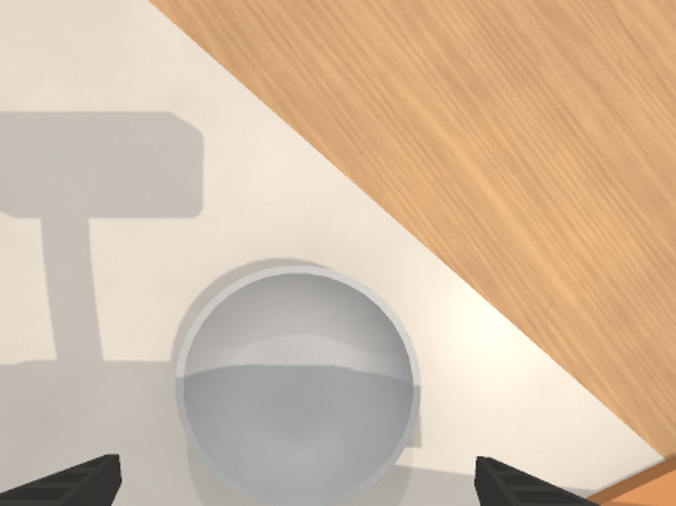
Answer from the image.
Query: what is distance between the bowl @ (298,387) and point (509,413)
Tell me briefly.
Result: distance from the bowl @ (298,387) to point (509,413) is roughly 8.9 cm
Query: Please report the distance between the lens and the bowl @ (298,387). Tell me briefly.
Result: Looking through the camera, the bowl @ (298,387) is about 21.9 cm away.
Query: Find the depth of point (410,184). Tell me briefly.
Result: The camera sees point (410,184) at a depth of 22.5 cm.
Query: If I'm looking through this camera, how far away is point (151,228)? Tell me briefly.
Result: The z-distance from the camera to point (151,228) is 22.6 cm.
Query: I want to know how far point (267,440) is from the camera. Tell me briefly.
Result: The depth of point (267,440) is 21.7 cm.
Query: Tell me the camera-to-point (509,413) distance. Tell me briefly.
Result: The estimated depth of point (509,413) from the camera is 22.2 cm.
